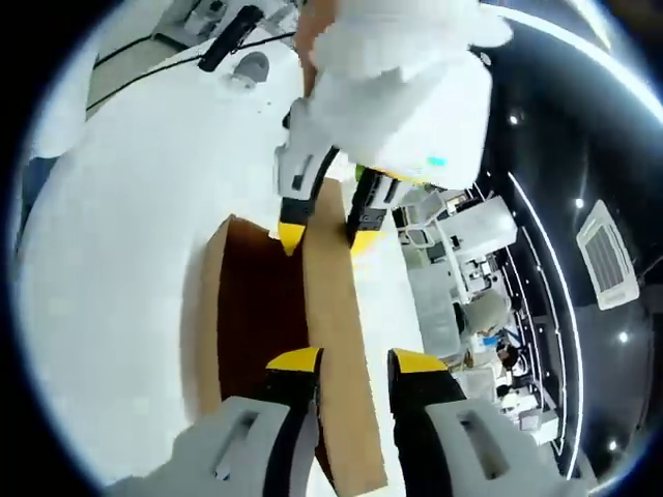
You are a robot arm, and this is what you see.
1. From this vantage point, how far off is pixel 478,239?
4431 millimeters
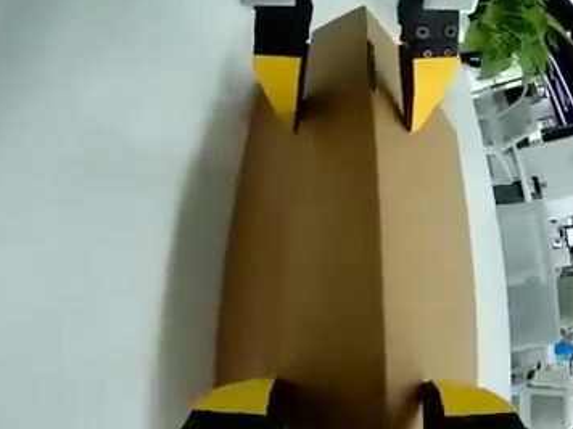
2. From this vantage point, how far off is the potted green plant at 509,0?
416 millimeters
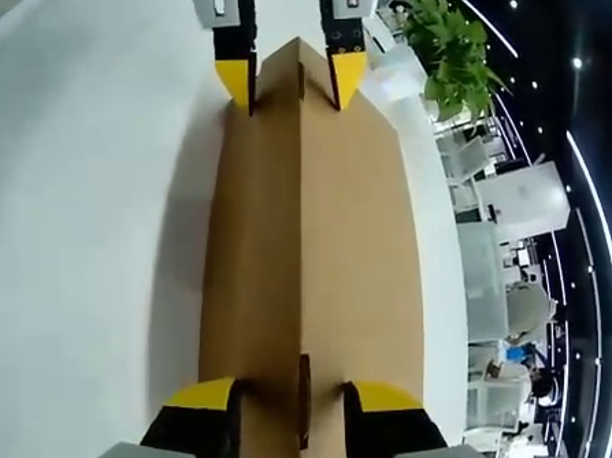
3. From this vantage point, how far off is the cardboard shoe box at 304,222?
129 millimeters
